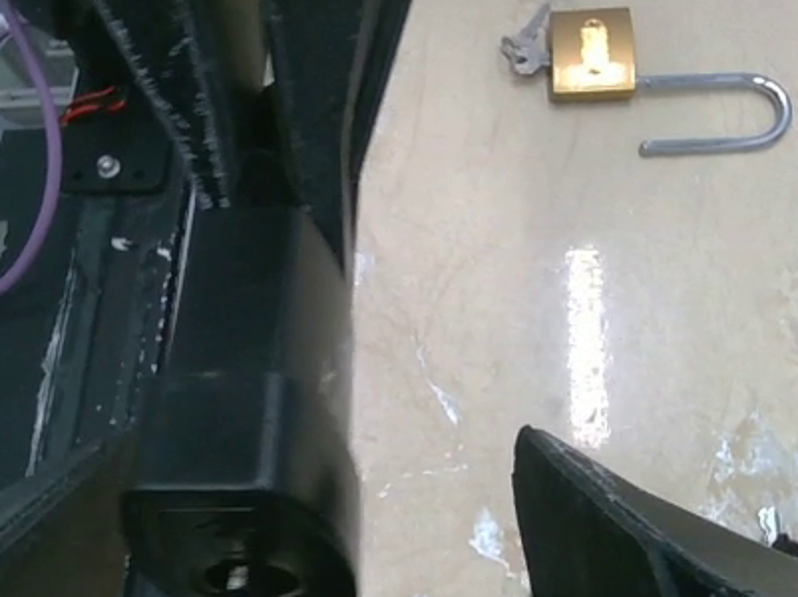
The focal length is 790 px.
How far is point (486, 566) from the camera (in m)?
0.374
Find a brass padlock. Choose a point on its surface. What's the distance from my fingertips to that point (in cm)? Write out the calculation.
Where the fingertips would meet: pixel (322, 446), depth: about 14.9 cm
Brass padlock: pixel (590, 40), depth: about 44.1 cm
Forward = object depth - fingertip depth = 44.1 - 14.9 = 29.2 cm
Right of the fingertips: about 14.9 cm
Down from the fingertips: about -19.5 cm
Distance = sqrt(forward^2 + right^2 + down^2) = sqrt(29.2^2 + 14.9^2 + (-19.5)^2) = 38.1 cm
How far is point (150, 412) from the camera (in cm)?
9.3
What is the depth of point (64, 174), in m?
0.476
